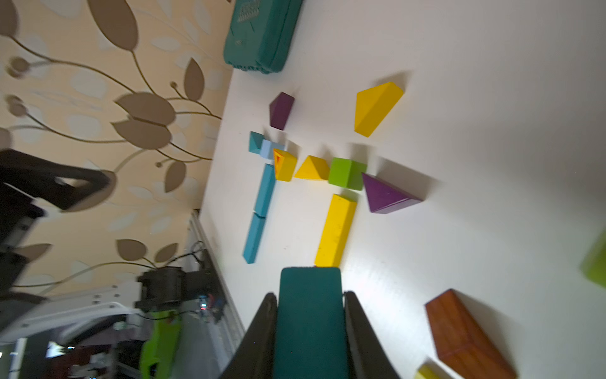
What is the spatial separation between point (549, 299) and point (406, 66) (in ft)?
0.700

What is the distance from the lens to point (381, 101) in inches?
8.84

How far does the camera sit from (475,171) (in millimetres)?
173

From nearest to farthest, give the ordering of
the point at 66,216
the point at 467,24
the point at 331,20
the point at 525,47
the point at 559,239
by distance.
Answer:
the point at 559,239, the point at 525,47, the point at 467,24, the point at 331,20, the point at 66,216

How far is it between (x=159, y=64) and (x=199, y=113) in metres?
0.150

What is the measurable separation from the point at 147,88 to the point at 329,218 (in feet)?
2.093

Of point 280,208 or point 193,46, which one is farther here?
point 193,46

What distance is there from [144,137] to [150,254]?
383 millimetres

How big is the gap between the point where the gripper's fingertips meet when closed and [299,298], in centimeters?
1.4

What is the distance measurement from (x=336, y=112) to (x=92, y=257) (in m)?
0.832

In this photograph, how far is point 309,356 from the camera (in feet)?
0.245

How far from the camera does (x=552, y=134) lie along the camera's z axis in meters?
0.143

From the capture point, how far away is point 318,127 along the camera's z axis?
0.316 metres

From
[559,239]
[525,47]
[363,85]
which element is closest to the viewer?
[559,239]

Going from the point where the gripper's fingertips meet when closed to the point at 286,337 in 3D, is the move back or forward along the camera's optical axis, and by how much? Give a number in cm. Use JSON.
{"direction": "back", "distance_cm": 1.8}

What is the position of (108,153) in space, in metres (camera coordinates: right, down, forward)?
(-0.551, -0.082, 0.585)

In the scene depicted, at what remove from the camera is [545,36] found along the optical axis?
5.94 inches

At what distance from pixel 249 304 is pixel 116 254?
569 millimetres

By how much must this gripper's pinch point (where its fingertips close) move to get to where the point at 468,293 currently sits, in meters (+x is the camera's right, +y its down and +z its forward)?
(0.127, 0.030, 0.073)

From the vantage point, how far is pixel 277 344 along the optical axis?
3.02 inches

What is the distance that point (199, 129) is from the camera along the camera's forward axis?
0.698 meters

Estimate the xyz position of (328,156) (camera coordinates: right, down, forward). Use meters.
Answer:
(0.029, -0.038, 0.294)

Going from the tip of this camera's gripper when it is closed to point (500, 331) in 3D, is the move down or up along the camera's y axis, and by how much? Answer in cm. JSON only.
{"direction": "down", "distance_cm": 4.8}

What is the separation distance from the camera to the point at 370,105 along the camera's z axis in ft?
0.746

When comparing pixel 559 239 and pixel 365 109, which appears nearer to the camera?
pixel 559 239

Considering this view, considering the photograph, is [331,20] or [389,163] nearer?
[389,163]

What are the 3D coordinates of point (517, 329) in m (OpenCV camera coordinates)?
(0.146, 0.094, 0.147)
